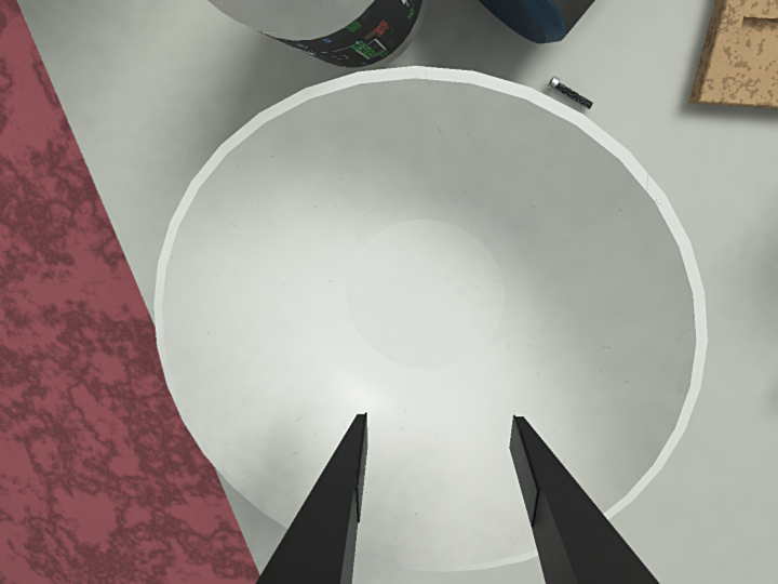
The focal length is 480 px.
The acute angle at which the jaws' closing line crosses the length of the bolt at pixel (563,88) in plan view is 29 degrees.
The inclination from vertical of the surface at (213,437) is 11 degrees.
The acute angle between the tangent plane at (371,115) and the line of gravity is 22 degrees.
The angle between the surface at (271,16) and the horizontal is 63 degrees.
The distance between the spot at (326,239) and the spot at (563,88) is 11.4 cm.
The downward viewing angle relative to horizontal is 69 degrees.
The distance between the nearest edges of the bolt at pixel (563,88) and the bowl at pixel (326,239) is 3.6 cm.
